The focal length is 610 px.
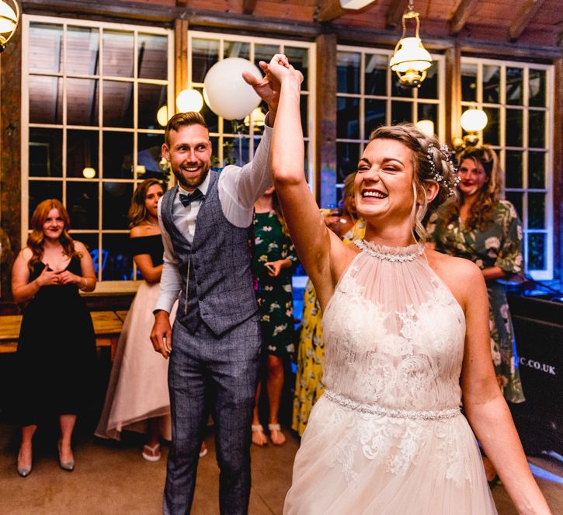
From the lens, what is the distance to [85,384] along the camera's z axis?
11.8 feet

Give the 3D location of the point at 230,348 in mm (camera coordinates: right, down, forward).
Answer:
(-188, 333, 2227)

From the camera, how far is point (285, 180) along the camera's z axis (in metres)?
1.25

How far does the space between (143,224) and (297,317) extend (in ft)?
6.95

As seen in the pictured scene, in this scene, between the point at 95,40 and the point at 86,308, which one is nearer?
the point at 86,308

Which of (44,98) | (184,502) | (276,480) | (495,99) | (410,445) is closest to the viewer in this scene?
(410,445)

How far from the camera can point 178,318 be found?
236 centimetres

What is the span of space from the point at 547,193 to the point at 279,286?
12.1 feet

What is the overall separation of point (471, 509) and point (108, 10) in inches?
189

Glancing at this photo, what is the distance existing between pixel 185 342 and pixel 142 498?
1234 millimetres

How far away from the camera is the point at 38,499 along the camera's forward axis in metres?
3.05

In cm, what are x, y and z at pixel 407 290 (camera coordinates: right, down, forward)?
(29, 8, 139)

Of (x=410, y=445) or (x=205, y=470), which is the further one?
(x=205, y=470)

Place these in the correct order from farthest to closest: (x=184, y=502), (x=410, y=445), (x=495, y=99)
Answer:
(x=495, y=99) → (x=184, y=502) → (x=410, y=445)

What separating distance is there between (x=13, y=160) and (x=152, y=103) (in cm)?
127

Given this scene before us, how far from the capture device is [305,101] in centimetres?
570

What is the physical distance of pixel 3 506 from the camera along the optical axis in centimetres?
296

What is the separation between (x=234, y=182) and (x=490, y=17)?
4.76 meters

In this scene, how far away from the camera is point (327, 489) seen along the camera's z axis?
1.32 m

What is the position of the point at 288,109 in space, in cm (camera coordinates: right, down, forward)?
(1, -31, 125)

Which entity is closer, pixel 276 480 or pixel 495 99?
pixel 276 480

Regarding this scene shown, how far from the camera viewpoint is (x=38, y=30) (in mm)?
4980

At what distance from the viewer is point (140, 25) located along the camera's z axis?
204 inches
